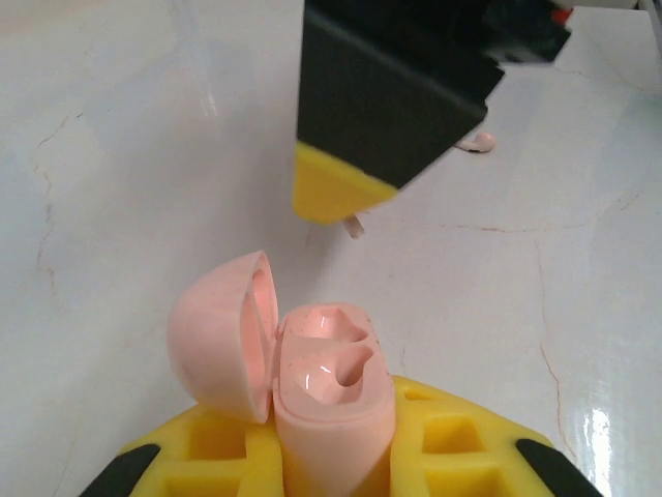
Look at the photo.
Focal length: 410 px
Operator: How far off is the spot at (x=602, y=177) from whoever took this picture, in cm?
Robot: I'd estimate 27.2 centimetres.
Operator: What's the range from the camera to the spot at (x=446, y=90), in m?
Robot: Roughly 0.109 metres from the viewpoint.
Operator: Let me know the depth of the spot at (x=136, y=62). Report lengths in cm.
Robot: It's roughly 43.5 centimetres from the lens.
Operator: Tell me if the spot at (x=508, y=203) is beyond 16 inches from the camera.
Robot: No.
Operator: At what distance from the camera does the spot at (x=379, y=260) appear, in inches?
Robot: It's about 9.1 inches away.
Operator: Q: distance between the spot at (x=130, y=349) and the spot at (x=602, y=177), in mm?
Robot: It comes to 307 millimetres.
